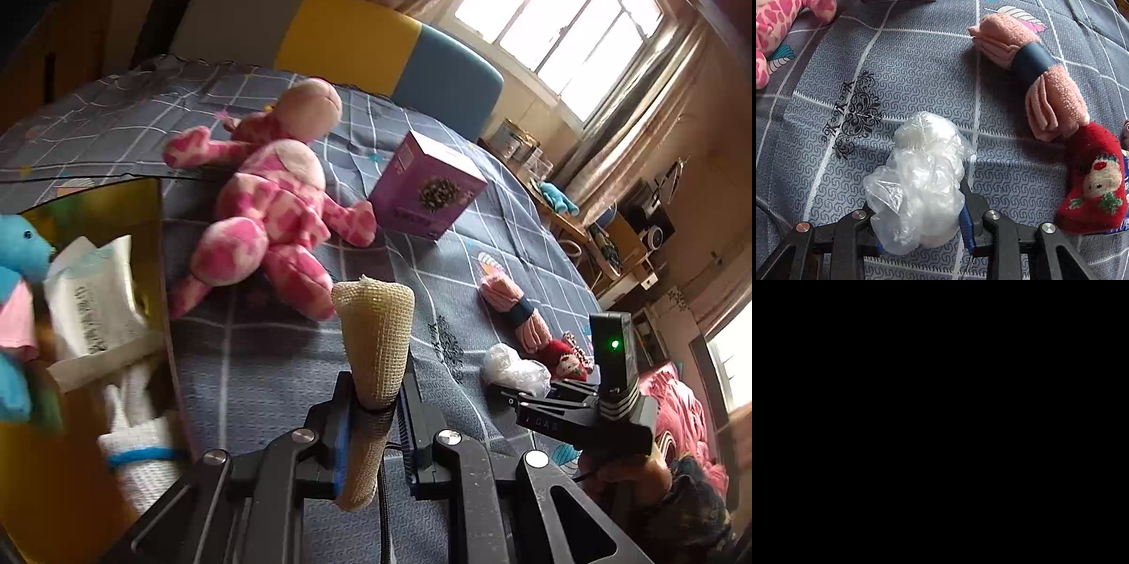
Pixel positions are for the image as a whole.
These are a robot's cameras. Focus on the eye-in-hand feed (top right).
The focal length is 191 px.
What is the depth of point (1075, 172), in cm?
10.9
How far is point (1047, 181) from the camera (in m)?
0.116
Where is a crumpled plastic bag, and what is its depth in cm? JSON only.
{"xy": [920, 184], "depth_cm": 7.9}
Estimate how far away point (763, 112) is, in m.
0.149
